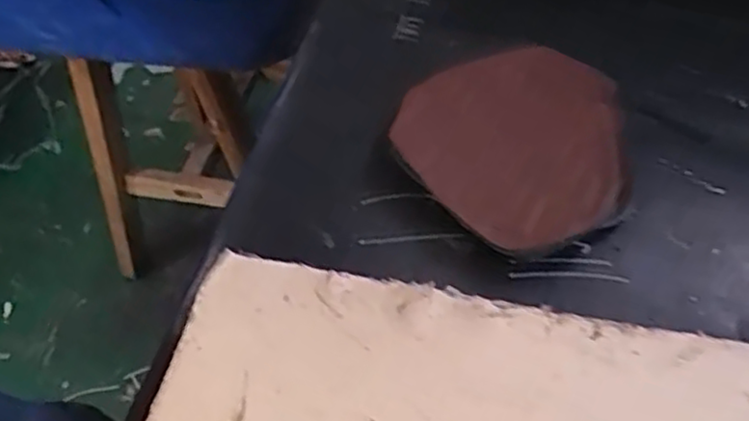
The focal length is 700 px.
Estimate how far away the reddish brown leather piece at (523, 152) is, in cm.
30.4
